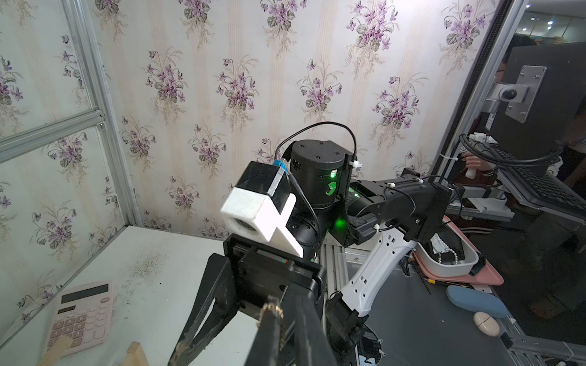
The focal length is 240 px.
Distance of pixel (331, 220) from the lens? (in meters) Return JSON.
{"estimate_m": 0.282}

Say the depth of pixel (362, 160). (in meters) Return JSON.
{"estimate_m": 0.736}

Which is nearer to the camera, would you say: pixel (333, 92) or pixel (351, 331)? Return JSON.
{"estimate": "pixel (351, 331)"}

How far away does pixel (428, 360) sit from the point where this was shot? (in meters) Return JSON.
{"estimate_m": 0.606}

